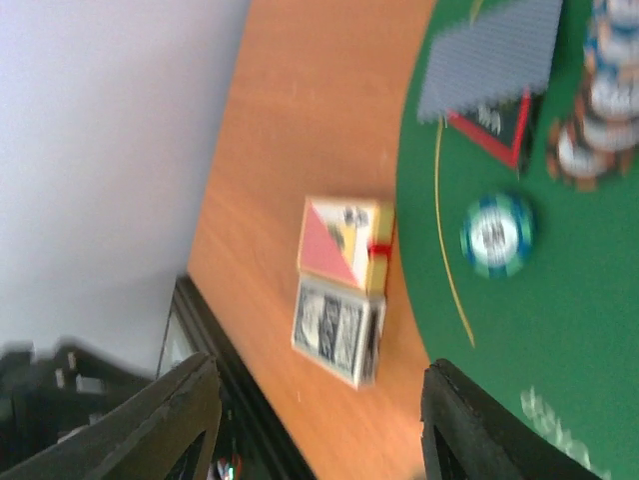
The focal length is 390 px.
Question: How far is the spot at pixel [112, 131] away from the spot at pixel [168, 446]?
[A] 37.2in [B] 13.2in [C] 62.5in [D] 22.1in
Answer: [D]

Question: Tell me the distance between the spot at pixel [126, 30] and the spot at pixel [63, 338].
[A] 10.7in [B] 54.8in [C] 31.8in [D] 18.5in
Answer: [D]

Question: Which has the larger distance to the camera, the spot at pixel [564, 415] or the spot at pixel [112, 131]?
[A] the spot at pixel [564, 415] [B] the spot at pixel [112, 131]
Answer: [B]

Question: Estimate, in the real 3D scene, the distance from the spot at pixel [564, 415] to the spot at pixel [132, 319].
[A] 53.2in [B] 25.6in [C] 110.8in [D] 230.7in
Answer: [B]

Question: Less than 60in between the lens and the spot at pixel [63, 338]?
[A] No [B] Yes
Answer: [B]

